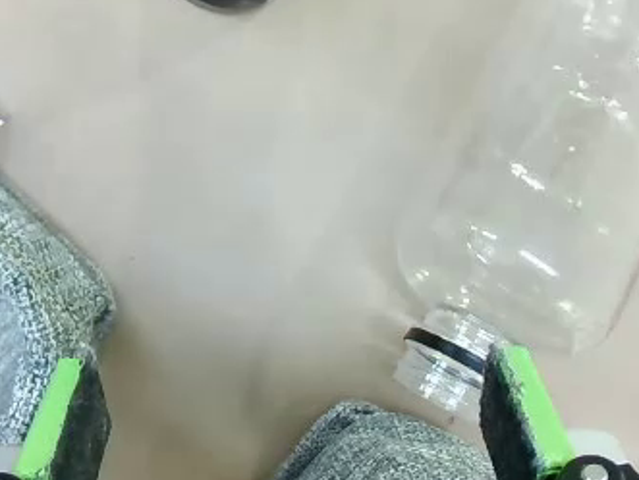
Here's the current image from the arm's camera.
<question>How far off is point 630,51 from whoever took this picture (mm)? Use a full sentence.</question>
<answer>The distance from the camera to point 630,51 is 299 millimeters.</answer>
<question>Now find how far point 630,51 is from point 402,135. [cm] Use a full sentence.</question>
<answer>Measured in 3D, the distance from point 402,135 to point 630,51 is 12.6 centimeters.</answer>
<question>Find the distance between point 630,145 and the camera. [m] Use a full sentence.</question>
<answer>Point 630,145 is at a depth of 0.296 meters.</answer>
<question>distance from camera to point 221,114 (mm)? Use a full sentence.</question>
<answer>The camera sees point 221,114 at a depth of 258 millimeters.</answer>
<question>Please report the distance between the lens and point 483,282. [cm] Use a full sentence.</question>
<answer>Measured from the camera, point 483,282 is 27.7 centimeters away.</answer>
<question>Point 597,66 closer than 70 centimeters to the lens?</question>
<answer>Yes</answer>
